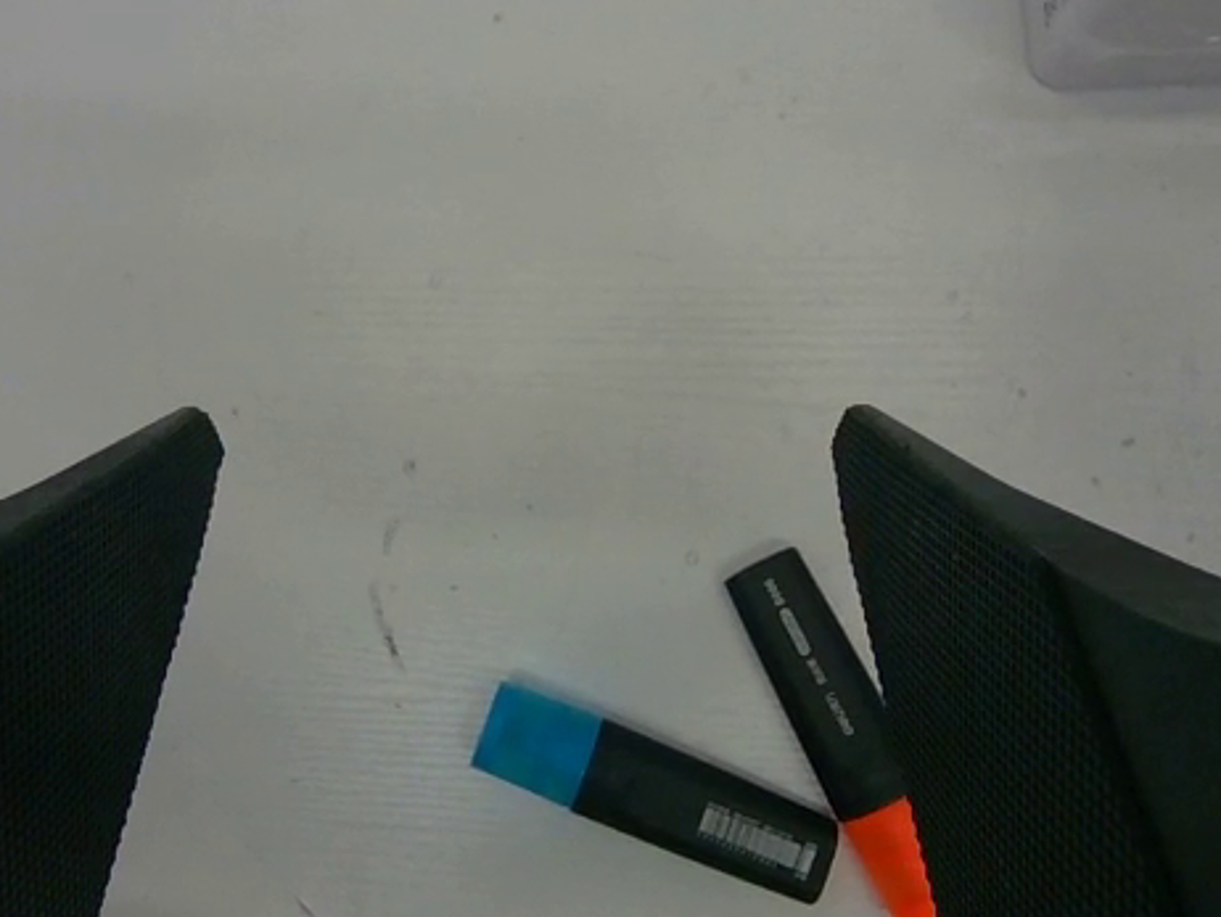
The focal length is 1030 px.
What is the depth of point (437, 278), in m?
0.339
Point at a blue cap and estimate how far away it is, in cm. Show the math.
Pixel: (537, 738)
Edges: (484, 724), (588, 763)
Size in the image = sqrt((588 - 484)**2 + (763 - 724)**2) = 111 px
Physical size ~ 3.2 cm
Depth = focal length * physical size / size in the image = 1030 * 3.2 / 111 = 29.7 cm
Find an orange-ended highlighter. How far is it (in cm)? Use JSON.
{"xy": [812, 667], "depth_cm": 29.1}
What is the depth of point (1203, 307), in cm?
31.0
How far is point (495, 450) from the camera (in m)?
0.326
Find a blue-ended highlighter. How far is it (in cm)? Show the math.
Pixel: (590, 765)
Edges: (487, 721), (829, 867)
Size in the image = sqrt((829 - 487)**2 + (867 - 721)**2) = 372 px
Physical size ~ 10.3 cm
Depth = focal length * physical size / size in the image = 1030 * 10.3 / 372 = 28.5 cm
